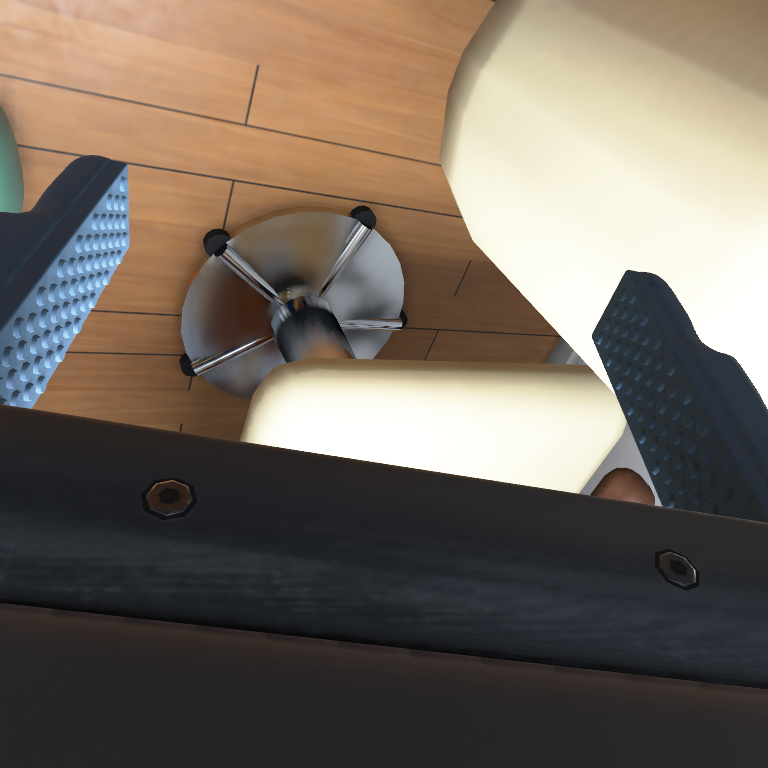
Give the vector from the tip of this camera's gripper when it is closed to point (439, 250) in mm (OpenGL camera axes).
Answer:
(162, 359, -1762)

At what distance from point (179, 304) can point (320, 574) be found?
1.735 metres

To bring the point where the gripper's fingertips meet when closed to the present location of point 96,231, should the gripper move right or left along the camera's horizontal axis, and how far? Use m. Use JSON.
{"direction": "left", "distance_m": 0.053}

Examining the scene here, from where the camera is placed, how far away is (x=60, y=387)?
1.724m

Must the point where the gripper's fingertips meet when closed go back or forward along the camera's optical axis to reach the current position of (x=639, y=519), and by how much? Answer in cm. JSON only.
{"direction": "back", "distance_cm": 7.9}

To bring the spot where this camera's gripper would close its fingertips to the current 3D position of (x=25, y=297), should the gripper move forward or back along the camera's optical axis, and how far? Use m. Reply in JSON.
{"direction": "back", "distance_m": 0.054}

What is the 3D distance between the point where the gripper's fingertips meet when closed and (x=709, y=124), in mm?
381

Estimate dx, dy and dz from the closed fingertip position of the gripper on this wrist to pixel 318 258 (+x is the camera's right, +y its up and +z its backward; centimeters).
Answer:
(-16.9, 29.6, -155.6)

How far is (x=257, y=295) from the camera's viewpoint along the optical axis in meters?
1.705

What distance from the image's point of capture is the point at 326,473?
6.6cm

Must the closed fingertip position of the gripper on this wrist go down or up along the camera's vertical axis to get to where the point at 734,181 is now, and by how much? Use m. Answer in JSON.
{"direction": "up", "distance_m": 0.098}

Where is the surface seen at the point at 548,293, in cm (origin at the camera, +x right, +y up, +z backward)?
(14.6, 8.0, -58.3)

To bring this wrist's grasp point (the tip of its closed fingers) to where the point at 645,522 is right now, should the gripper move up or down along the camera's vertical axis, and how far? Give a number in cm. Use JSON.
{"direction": "down", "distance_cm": 4.4}

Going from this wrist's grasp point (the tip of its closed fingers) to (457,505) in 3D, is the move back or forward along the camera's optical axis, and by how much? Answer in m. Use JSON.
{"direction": "back", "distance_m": 0.083}

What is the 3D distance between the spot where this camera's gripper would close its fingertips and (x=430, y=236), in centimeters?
176.4

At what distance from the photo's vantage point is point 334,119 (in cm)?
153.0

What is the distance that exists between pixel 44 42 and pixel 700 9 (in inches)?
46.80

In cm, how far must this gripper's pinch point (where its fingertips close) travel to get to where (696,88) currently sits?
40.1

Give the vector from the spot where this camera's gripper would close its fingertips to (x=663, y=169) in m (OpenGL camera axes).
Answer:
(0.192, 0.118, -0.301)

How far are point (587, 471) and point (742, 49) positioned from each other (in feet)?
3.218
